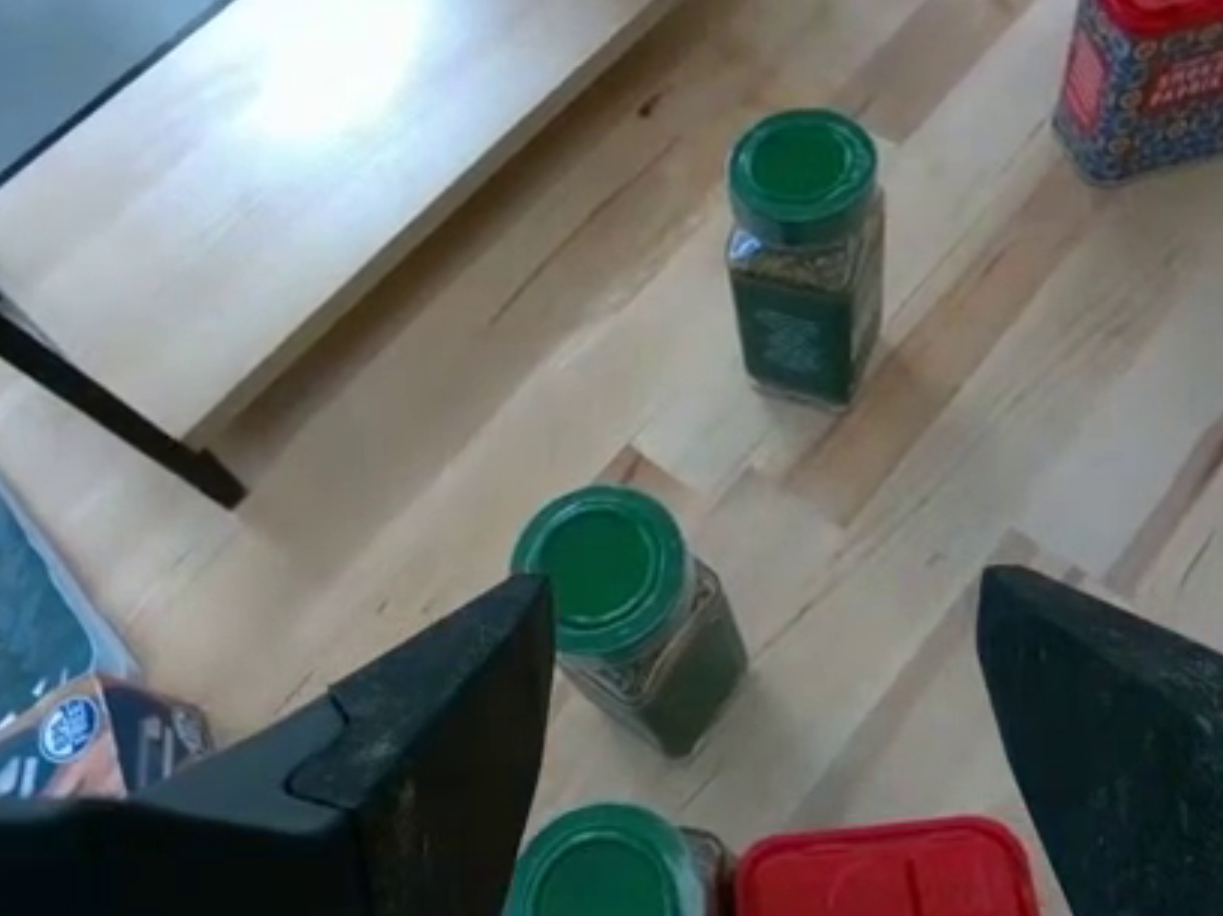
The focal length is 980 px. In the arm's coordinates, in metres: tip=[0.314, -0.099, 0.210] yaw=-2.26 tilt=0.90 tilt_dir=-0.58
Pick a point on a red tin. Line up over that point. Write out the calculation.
Red tin: pixel (899, 905)
Going straight down, the gripper lands at: (794, 828)
Gap right in the image ≈ 0.022 m
Gap up in the image ≈ -0.018 m
Image right, in the arm's axes = (cos(yaw), sin(yaw)) = (cos(-2.26), sin(-2.26)) = (-0.636, -0.772)
Image up, in the arm's axes = (-sin(yaw), cos(yaw)) = (0.772, -0.636)
Move = gap right × image right + gap up × image up = 0.022 × (-0.636, -0.772) + (-0.018) × (0.772, -0.636) = (-0.028, -0.006) m
Target = tip + move = (0.314, -0.099) + (-0.028, -0.006) = (0.286, -0.105) m
Length of the move = √((-0.028)² + (-0.006)²) = 0.029 m
Lined up before moving (within 0.02 m)? 0.029 ≥ 0.02, so no
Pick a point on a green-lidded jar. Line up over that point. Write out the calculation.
Green-lidded jar: pixel (602, 905)
Going straight down, the gripper lands at: (794, 828)
Gap right in the image ≈ -0.039 m
Gap up in the image ≈ -0.018 m
Image right, in the arm's axes = (cos(yaw), sin(yaw)) = (cos(-2.26), sin(-2.26)) = (-0.636, -0.772)
Image up, in the arm's axes = (-sin(yaw), cos(yaw)) = (0.772, -0.636)
Move = gap right × image right + gap up × image up = -0.039 × (-0.636, -0.772) + (-0.018) × (0.772, -0.636) = (0.011, 0.042) m
Target = tip + move = (0.314, -0.099) + (0.011, 0.042) = (0.325, -0.057) m
Length of the move = √(0.011² + 0.042²) = 0.043 m
Lined up before moving (within 0.02 m)? 0.043 ≥ 0.02, so no
